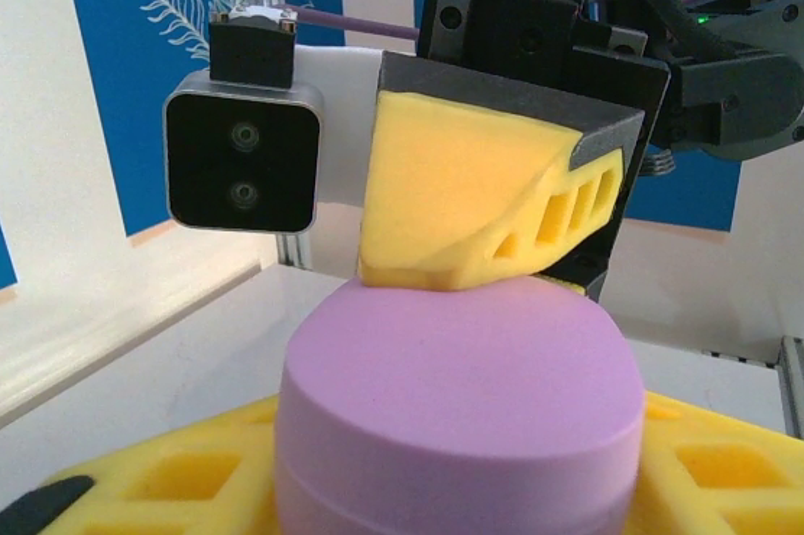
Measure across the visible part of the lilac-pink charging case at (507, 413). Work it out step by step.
Physical size ≈ 3.8 cm
Opposite edges: (278, 413), (642, 413)
Size in pixels = 642 - 278 = 364 px
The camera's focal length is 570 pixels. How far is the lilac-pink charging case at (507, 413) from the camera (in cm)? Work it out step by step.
Distance from the camera = focal length × physical size / size in pixels = 570 × 3.8 / 364 = 6.0 cm
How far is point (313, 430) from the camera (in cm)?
5.4
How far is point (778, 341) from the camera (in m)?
0.695
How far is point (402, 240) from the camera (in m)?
0.080
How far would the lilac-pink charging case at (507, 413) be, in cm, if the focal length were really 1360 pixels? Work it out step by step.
Distance from the camera = focal length × physical size / size in pixels = 1360 × 3.8 / 364 = 14.2 cm
